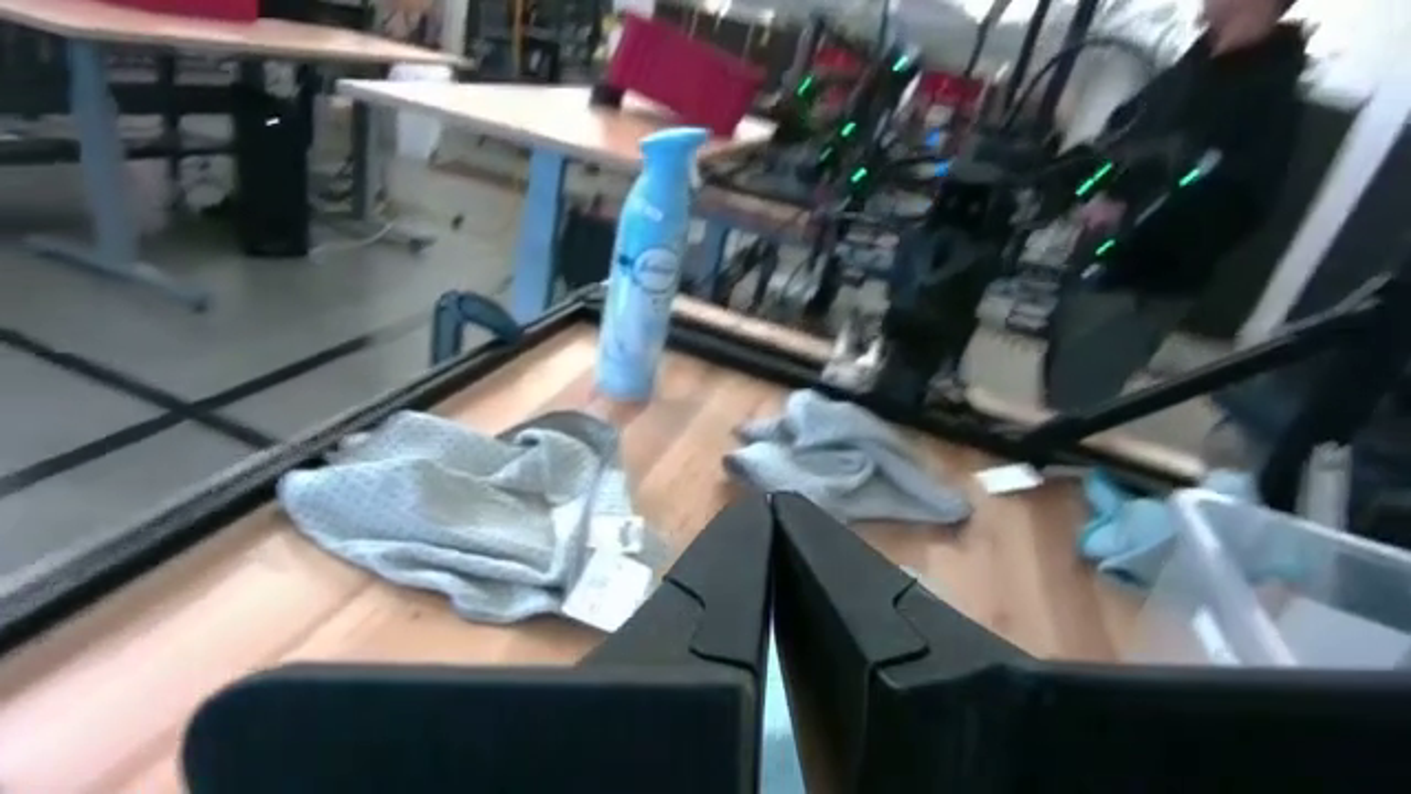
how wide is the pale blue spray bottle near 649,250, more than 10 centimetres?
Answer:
no
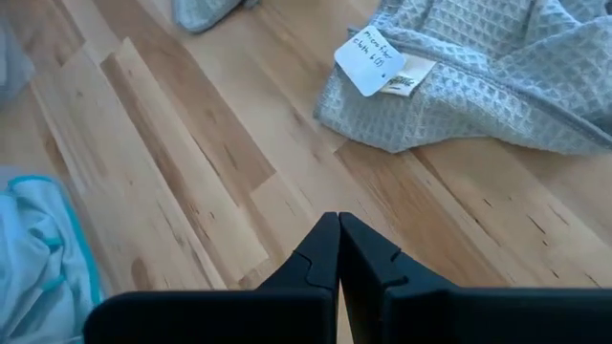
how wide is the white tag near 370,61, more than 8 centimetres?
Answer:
no
